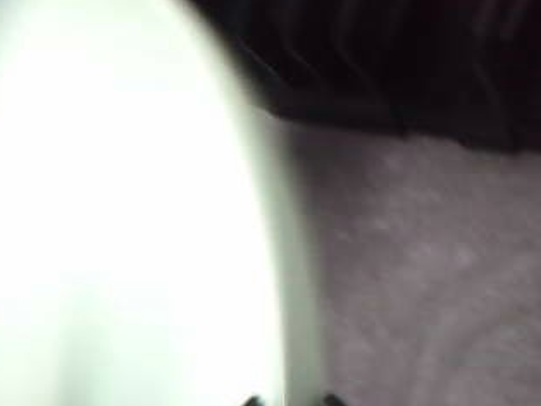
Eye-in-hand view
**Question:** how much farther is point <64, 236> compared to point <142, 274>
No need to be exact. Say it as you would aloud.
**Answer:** Thirty millimetres.

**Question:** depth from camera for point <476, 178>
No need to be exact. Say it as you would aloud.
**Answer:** Three hundred twenty-four millimetres.

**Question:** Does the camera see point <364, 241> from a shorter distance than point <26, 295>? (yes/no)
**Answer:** No.

